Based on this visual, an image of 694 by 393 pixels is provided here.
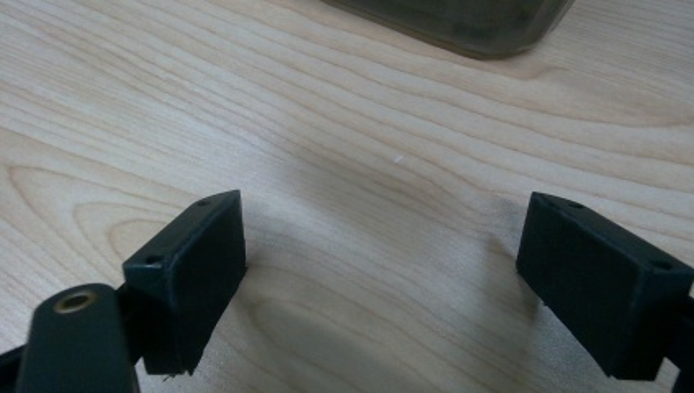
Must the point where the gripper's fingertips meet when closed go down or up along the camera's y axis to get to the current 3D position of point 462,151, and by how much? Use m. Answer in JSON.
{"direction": "up", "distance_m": 0.022}

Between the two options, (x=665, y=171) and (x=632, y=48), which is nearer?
(x=665, y=171)

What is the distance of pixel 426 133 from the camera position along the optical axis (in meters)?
0.123

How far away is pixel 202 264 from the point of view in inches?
2.72

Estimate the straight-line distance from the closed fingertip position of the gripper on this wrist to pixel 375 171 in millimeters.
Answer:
15

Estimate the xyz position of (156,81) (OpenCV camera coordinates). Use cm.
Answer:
(-7.3, -4.4, 13.6)

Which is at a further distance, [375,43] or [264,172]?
[375,43]

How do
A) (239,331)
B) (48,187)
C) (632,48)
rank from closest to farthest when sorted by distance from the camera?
(239,331) → (48,187) → (632,48)

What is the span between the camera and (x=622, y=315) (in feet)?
0.201

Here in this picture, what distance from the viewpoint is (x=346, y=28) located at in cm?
14.9

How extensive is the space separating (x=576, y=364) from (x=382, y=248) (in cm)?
5.7

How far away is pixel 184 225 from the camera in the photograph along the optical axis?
0.071m

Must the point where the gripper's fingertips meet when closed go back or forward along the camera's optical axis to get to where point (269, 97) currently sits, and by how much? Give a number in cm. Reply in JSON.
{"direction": "forward", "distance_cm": 1.9}

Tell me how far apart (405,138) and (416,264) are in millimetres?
44

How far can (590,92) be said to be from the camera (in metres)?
0.131

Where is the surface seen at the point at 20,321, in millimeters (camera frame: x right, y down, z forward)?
(-87, 34, 95)

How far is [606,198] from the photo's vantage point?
11.1 centimetres

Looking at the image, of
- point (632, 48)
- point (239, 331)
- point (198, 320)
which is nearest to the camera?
point (198, 320)

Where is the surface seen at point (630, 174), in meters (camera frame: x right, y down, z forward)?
(0.093, -0.007, 0.115)

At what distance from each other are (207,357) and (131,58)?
0.121 m

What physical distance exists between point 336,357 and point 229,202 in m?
0.047

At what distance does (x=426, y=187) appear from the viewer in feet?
0.371

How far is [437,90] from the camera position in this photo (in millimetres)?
132

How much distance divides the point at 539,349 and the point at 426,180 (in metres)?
0.056

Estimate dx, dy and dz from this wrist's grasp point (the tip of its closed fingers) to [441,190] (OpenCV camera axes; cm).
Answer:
(2.1, -0.8, 0.0)

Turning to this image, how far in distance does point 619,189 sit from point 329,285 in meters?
0.096

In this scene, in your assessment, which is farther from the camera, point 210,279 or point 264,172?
point 264,172
